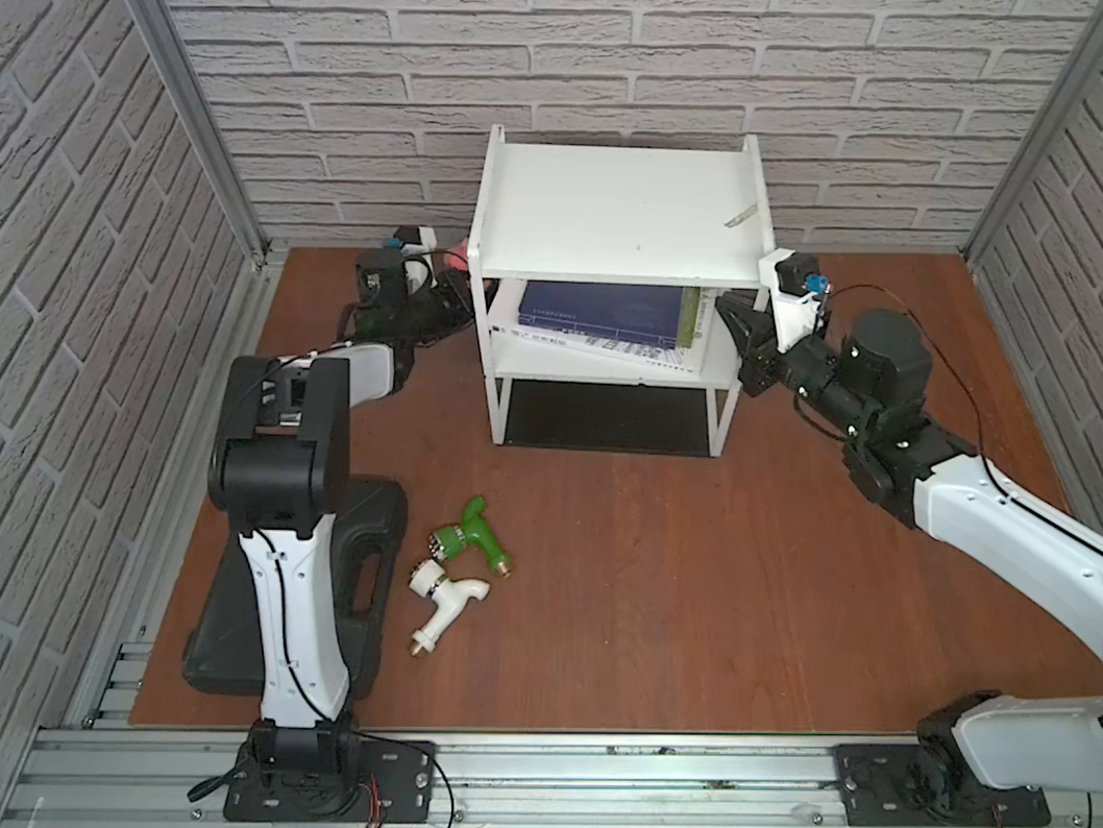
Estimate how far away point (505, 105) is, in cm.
106.3
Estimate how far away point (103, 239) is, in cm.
86.8
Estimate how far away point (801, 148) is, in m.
1.123
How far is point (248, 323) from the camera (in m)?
1.158
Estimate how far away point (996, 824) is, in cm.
72.9
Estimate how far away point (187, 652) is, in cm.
78.1
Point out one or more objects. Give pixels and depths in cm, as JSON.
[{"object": "white plastic faucet", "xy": [447, 595], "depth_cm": 85.8}, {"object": "aluminium front rail", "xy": [629, 790], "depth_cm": 76.7}, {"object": "green toy drill", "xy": [447, 542], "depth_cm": 88.4}]
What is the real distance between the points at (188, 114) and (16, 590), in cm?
62.2
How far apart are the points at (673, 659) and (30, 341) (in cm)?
74.6
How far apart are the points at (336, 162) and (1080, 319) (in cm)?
107.8
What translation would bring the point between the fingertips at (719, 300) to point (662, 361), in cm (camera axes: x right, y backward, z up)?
-5.4, -6.1, -6.7
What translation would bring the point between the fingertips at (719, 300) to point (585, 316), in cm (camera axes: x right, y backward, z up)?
-14.2, -7.3, -1.6
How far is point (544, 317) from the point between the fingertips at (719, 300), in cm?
20.4
